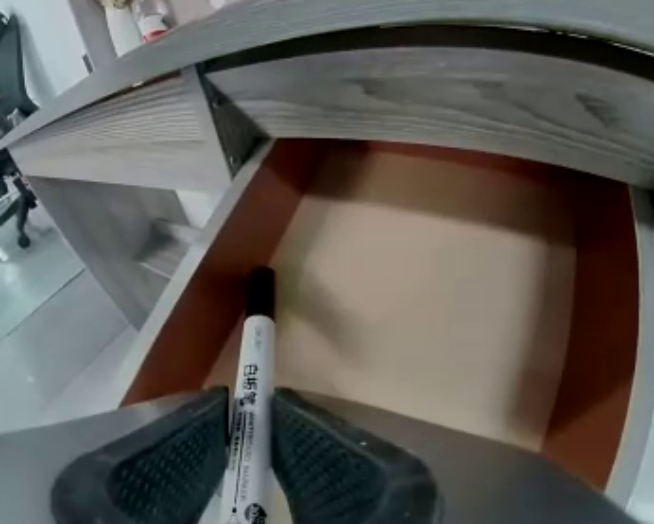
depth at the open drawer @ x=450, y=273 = 16 centimeters
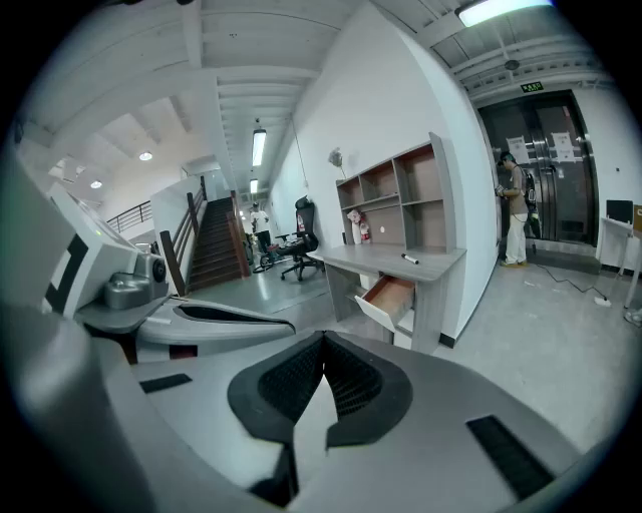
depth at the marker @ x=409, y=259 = 67 centimeters
